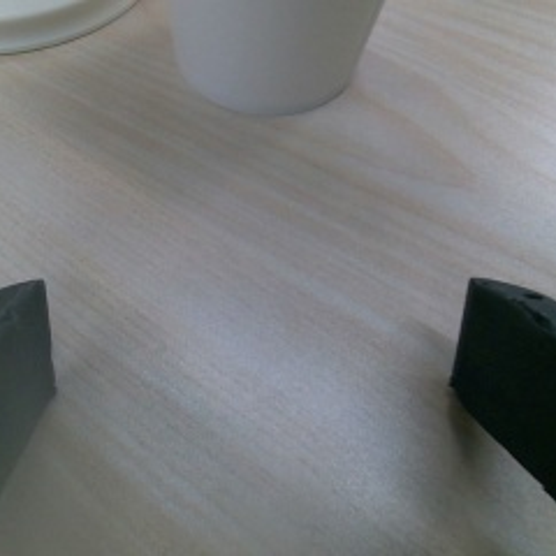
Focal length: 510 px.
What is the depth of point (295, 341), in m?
0.107
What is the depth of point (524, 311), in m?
0.073
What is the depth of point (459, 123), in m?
0.138
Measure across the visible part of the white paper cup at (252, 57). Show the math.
Real size ~ 4.9 cm
Endpoints: (177, 57), (357, 57)
Size in pixels = 357 - 177 = 180 px
